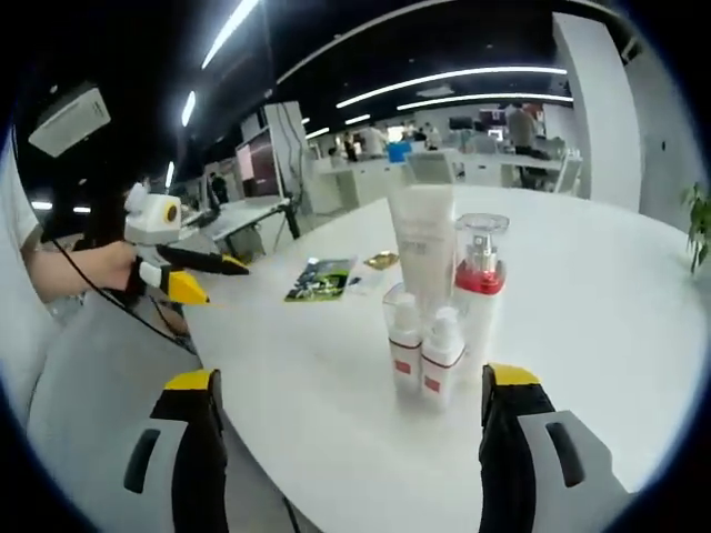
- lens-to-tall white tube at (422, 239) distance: 0.181 meters
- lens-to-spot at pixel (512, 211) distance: 0.596 meters
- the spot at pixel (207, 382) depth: 0.079 meters
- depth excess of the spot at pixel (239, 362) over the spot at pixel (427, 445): 0.144 meters
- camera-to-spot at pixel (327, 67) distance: 2.995 meters
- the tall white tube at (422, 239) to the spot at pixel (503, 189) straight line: 0.966 meters
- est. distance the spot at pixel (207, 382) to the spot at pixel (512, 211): 0.797 meters
